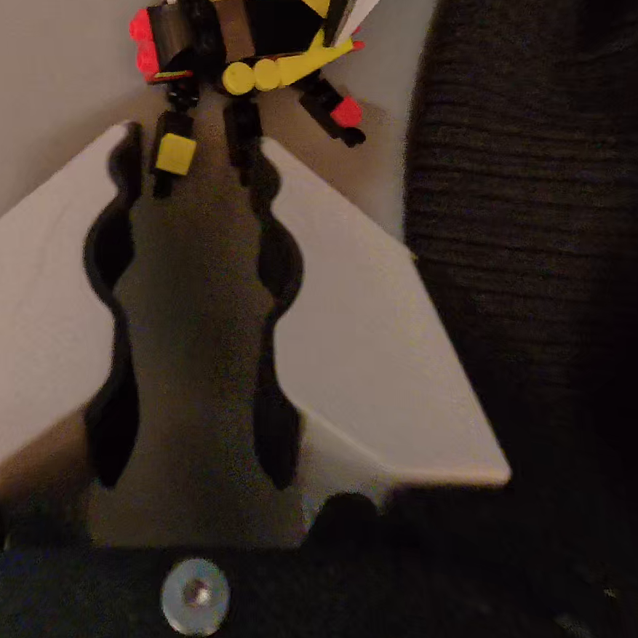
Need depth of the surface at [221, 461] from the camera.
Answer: Somewhere near 16.1 cm.
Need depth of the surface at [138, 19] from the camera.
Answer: Somewhere near 12.4 cm.
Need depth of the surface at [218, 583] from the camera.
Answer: Somewhere near 5.7 cm.
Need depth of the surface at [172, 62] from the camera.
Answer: Somewhere near 12.6 cm.
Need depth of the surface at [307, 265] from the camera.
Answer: Somewhere near 9.4 cm.
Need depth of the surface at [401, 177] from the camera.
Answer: Somewhere near 18.9 cm.
